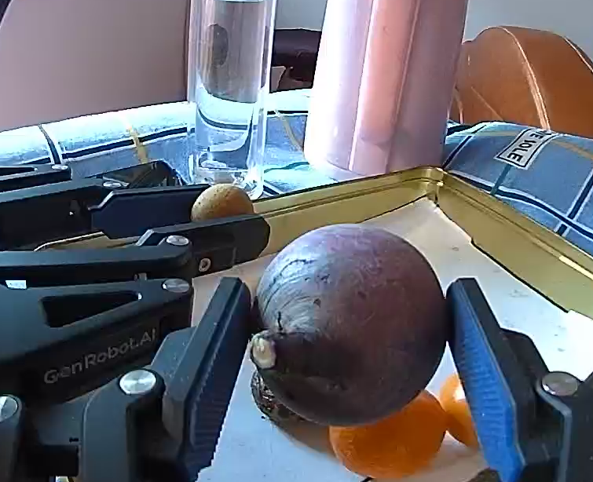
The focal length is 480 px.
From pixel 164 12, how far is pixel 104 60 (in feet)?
1.569

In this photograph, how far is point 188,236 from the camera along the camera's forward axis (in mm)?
156

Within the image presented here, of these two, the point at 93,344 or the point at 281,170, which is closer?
the point at 93,344

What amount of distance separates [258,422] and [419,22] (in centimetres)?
30.0

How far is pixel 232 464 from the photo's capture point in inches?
7.31

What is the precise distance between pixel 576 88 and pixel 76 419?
4.434ft

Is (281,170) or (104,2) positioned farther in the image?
(104,2)

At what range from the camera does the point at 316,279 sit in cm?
10.5

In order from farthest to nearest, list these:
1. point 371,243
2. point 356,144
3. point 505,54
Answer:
point 505,54 > point 356,144 > point 371,243

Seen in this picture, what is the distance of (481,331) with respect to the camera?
0.092m

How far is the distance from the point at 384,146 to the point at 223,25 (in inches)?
6.65

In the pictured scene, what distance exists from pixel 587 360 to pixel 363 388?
20.7 centimetres

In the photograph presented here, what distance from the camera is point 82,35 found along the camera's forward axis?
138.4 centimetres

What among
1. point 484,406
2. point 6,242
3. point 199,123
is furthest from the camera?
point 199,123

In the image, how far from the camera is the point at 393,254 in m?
0.109

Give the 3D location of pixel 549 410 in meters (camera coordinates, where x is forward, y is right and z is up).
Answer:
(0.070, 0.041, -0.030)

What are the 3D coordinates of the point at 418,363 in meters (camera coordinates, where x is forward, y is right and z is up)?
(0.103, 0.026, -0.028)

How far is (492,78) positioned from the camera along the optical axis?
1440 mm

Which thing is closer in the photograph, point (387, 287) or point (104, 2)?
point (387, 287)

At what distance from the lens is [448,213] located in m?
0.346

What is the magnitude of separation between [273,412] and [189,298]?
10.2 centimetres

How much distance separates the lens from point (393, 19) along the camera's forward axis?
29.3 centimetres

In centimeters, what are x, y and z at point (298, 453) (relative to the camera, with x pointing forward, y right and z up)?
(19.3, -0.1, -9.1)
